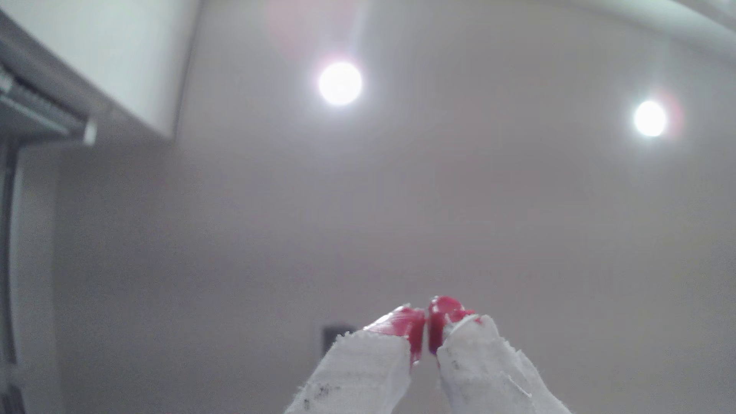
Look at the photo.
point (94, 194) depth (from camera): 56 cm.
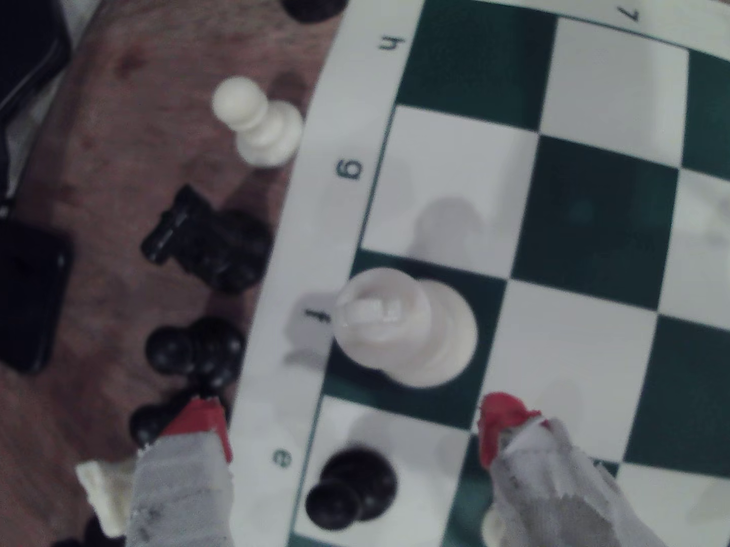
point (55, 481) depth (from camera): 16 cm.
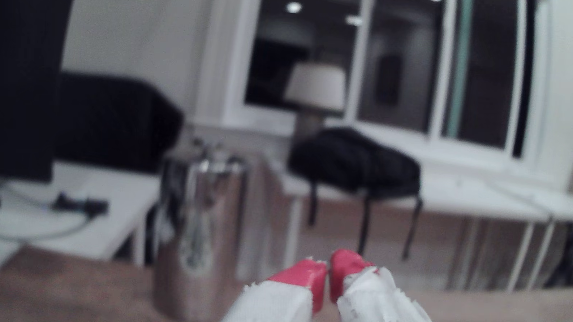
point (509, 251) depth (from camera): 182 cm.
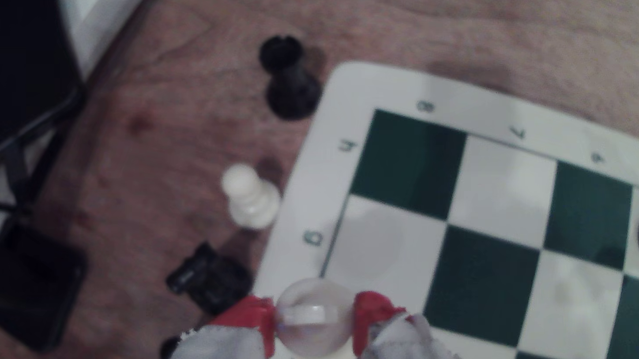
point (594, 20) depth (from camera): 22 cm.
